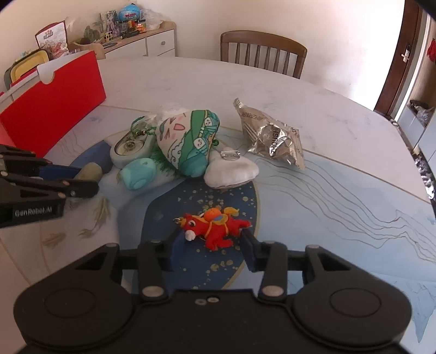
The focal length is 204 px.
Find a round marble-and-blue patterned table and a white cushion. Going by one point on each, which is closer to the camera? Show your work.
Round marble-and-blue patterned table: at (341, 190), depth ≈ 20.5 cm
White cushion: at (231, 170), depth ≈ 18.4 cm
Compare the depths: 18.4 < 20.5
Answer: white cushion
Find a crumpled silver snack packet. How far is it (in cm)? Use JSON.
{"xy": [272, 136], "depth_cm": 20.4}
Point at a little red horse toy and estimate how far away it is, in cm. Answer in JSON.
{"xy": [215, 230], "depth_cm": 14.3}
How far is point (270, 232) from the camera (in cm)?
17.4
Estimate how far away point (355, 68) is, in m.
0.771
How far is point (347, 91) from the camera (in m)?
0.892
